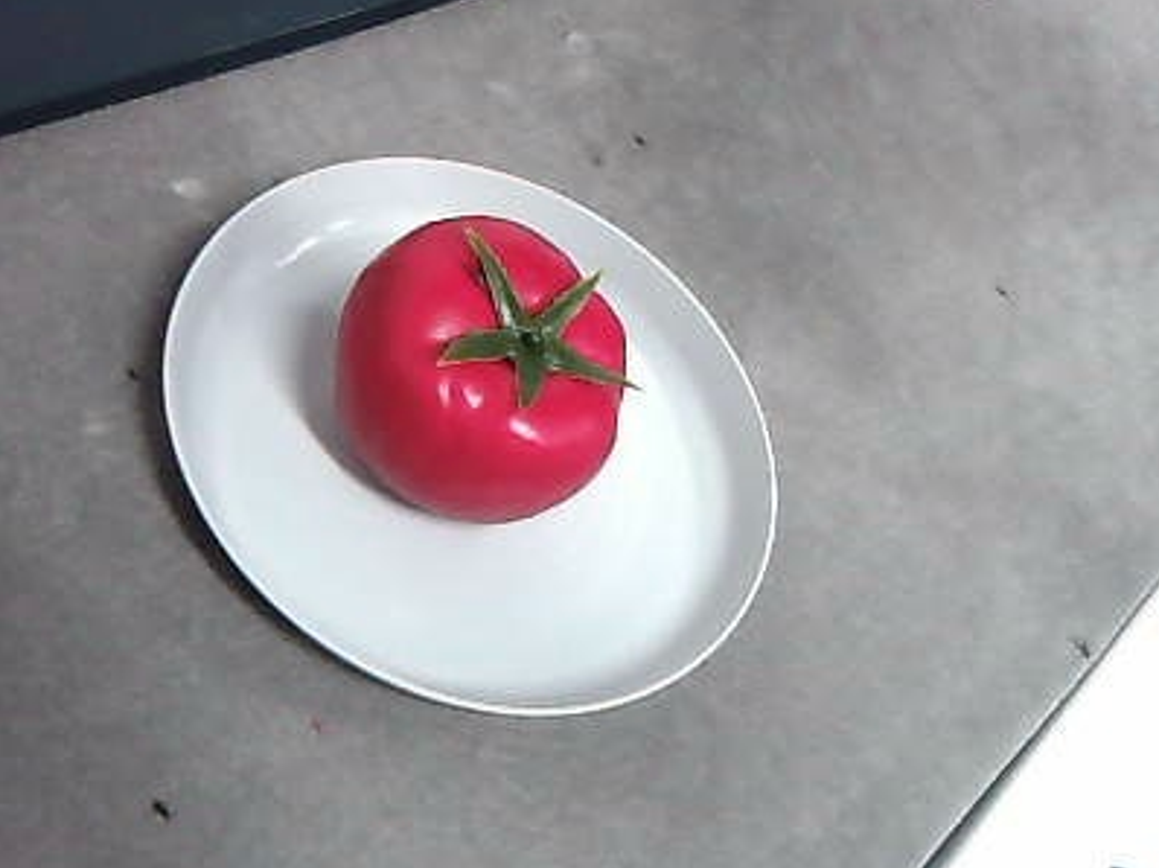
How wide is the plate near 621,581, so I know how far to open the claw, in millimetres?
roughly 190mm
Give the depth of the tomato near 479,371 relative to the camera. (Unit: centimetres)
roughly 35.2cm
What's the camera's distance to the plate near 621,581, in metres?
roughly 0.407m
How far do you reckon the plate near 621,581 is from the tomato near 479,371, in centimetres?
roughly 8.6cm
